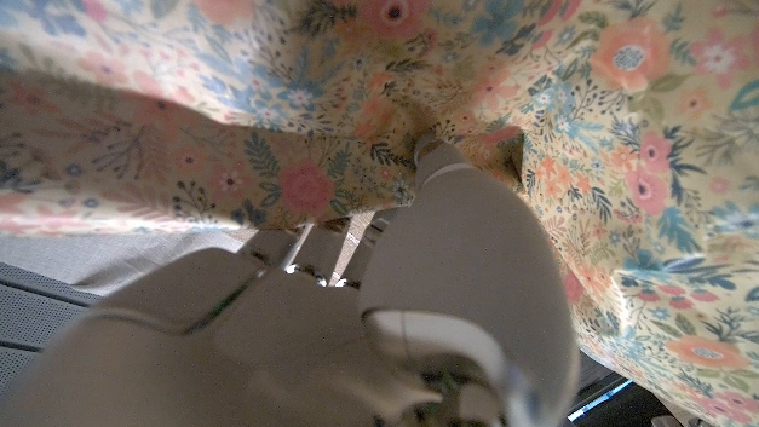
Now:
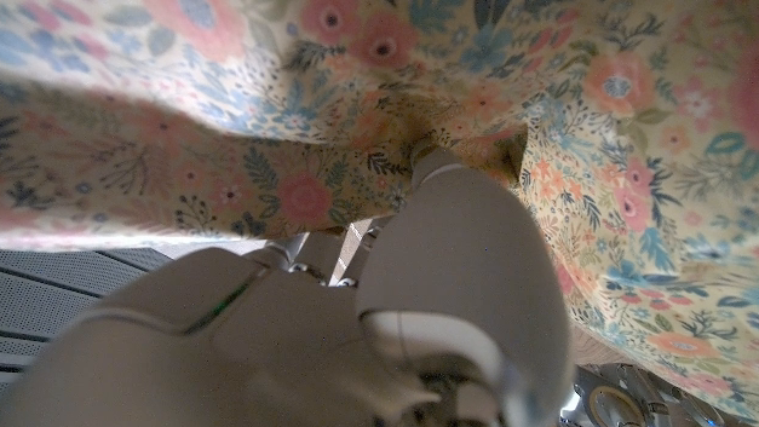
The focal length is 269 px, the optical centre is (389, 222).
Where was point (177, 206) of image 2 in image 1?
moved
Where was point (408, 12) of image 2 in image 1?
out of view
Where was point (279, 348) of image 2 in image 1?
on the gripper
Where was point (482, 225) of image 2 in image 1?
moved
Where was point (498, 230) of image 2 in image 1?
moved
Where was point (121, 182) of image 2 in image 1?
moved
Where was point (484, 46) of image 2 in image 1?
moved
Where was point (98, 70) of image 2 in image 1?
moved
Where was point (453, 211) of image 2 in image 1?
moved
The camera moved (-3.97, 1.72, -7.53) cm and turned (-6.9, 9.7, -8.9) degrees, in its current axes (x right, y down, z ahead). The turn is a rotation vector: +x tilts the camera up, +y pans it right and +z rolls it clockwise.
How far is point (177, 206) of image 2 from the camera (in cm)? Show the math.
Same point in image 1: it moved, so can't triangulate
Estimated depth: about 9.9 cm
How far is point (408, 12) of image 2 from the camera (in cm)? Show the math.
Same point in image 1: out of view, so can't triangulate
Estimated depth: about 7.3 cm
